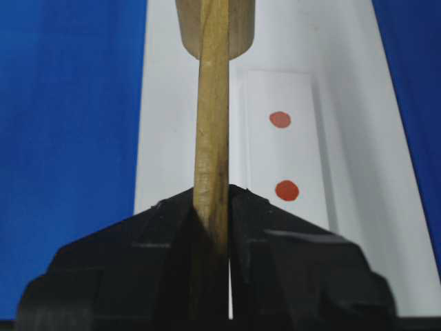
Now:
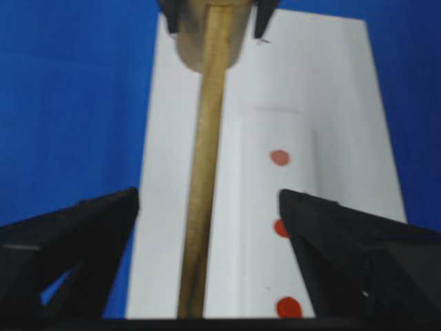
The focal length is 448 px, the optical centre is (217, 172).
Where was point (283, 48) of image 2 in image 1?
[282, 8]
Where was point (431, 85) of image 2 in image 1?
[437, 39]
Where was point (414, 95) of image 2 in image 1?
[420, 50]
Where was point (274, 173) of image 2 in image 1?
[275, 135]
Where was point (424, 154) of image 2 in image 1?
[431, 110]
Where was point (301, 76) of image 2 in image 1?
[301, 36]
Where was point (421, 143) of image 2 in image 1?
[428, 99]
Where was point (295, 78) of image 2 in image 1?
[296, 39]
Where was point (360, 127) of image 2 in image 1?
[364, 85]
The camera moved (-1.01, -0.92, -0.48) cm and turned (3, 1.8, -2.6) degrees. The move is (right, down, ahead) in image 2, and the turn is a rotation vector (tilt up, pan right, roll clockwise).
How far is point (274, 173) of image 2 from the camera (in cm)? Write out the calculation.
In image 1: (275, 135)
Lens distortion: small
With the camera's turn undone = (275, 135) rotated by (-3, -1.8, 2.6) degrees = (262, 161)
Shift in x = 262 - 274 = -12 px
Pixels from centre = 262 - 217 = 45 px
Depth = (focal length × move right - pixels from centre × move ahead) / shift = (448 × (-1.01) - 45 × (-0.48)) / (-12) = (-452.48 - (-21.6)) / (-12) = -430.88 / (-12) = 35.9 cm
